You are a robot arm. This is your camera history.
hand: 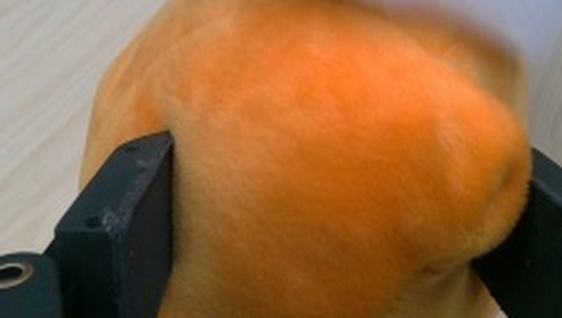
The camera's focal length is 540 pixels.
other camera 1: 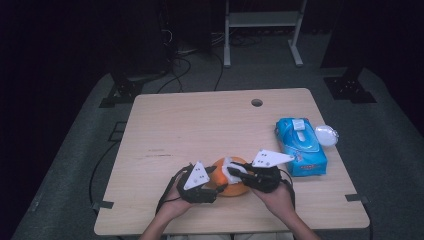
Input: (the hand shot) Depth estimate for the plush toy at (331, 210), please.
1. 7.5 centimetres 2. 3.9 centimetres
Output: 1.
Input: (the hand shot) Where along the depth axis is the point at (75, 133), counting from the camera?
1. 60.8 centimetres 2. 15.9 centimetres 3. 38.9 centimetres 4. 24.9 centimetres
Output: 4.
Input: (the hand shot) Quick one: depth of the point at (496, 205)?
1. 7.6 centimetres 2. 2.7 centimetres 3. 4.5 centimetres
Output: 1.
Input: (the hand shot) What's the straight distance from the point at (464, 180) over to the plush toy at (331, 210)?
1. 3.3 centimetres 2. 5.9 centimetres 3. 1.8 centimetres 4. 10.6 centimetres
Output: 3.
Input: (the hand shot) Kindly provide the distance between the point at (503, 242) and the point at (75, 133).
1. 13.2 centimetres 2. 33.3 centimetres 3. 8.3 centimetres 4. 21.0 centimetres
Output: 4.
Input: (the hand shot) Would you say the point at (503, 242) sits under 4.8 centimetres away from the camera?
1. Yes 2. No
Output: 2.
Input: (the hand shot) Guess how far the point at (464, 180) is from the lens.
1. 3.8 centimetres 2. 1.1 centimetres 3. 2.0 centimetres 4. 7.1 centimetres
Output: 4.
